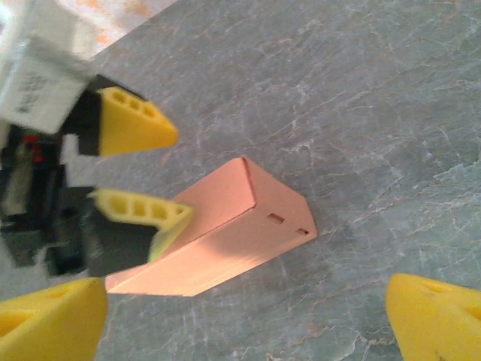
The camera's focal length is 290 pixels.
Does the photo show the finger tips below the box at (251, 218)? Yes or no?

yes

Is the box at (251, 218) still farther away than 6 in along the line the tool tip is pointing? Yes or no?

no

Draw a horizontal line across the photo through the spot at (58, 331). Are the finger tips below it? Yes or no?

no

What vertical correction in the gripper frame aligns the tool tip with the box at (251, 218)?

down 1.3 in

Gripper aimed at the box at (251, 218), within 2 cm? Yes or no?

no

